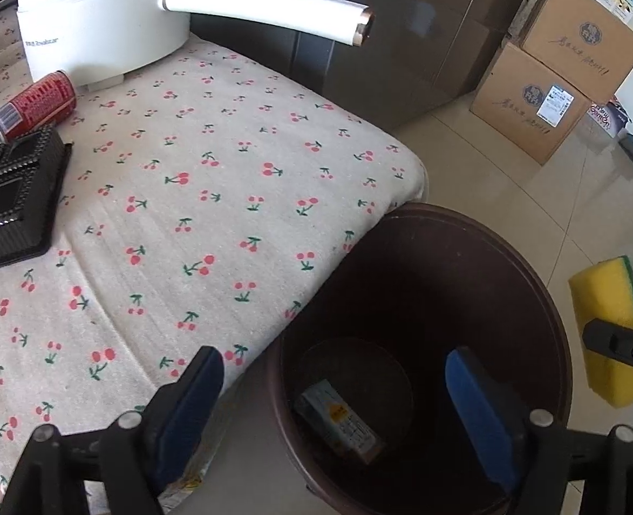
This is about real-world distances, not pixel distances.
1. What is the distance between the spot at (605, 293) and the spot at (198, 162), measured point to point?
about 27.4 centimeters
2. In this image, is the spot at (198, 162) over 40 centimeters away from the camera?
no
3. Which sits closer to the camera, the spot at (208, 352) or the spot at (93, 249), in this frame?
the spot at (208, 352)
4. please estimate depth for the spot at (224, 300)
about 16.8 centimeters
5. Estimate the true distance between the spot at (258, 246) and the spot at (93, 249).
about 10.5 centimeters
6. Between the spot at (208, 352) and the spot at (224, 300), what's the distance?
about 7.1 centimeters
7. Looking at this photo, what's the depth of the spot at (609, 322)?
about 12.7 centimeters
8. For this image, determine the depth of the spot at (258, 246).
about 19.0 centimeters
